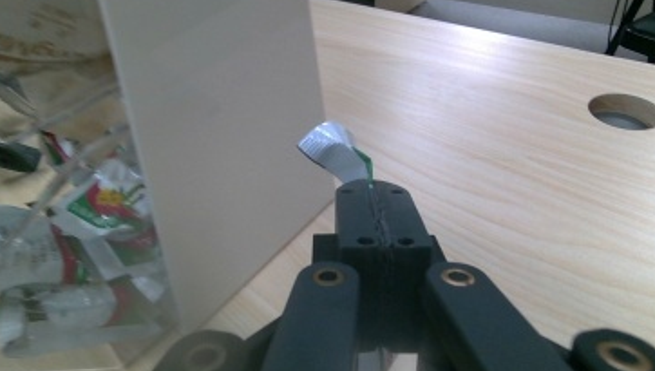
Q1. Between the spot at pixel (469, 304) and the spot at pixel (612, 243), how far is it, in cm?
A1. My estimate is 20.7 cm.

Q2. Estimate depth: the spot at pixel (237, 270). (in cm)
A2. It's roughly 21.8 cm from the lens.

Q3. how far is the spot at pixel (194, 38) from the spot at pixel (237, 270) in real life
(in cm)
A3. Best guess: 12.4 cm.

